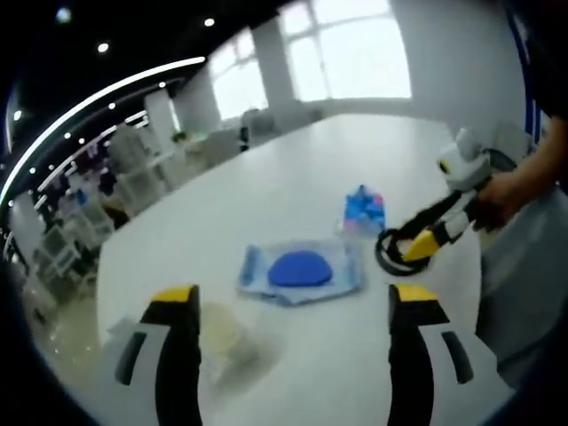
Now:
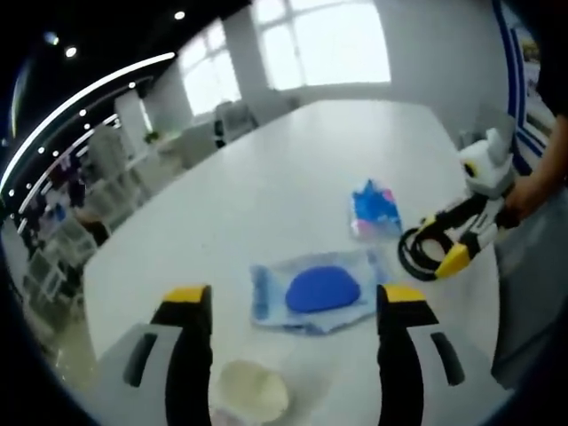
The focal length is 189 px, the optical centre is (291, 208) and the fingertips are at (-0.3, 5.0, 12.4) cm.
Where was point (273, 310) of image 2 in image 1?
[256, 280]
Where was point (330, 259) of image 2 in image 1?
[312, 247]
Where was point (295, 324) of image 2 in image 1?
[270, 293]
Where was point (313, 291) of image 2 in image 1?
[292, 270]
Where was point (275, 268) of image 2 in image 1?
[265, 248]
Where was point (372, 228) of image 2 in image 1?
[354, 225]
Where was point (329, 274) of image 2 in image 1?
[308, 259]
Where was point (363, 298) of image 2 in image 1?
[333, 281]
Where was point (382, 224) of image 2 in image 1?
[364, 222]
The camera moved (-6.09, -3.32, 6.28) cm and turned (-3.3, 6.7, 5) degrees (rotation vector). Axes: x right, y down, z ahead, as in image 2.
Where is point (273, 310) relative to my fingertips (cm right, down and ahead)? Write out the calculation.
Same point in image 1: (256, 280)
Lens distortion: too large to triangulate
Depth ≈ 24.8 cm
Right of the camera ≈ -2.6 cm
Down from the camera ≈ 14.9 cm
From the fingertips = (right, down, depth) − fingertips = (-2.6, 14.9, 24.8) − (-0.3, 5.0, 12.4) = (-2.3, 9.9, 12.4) cm
Between the fingers? no
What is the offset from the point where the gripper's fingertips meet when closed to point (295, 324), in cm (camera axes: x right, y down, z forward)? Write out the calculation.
Same point in image 1: (270, 293)
Lens distortion: significant, but it mostly cancels in the depth
Corrected for the turn = (270, 293) rotated by (3.3, -6.7, -5) degrees = (255, 284)
Shift in x = 255 − 295 = -40 px
Pixels from centre = 255 − 291 = -36 px
Depth = (focal length × move right − pixels from centre × move ahead) / shift = (189 × (-6.09) − (-36) × 6.28) / (-40) = (-1151.01 − (-226.08)) / (-40) = -924.93 / (-40) = 23.1 cm
Right of the camera ≈ 0.5 cm
Down from the camera ≈ 16.4 cm
From the fingertips = (right, down, depth) − fingertips = (0.5, 16.4, 23.1) − (-0.3, 5.0, 12.4) = (0.8, 11.4, 10.7) cm
Between the fingers? no
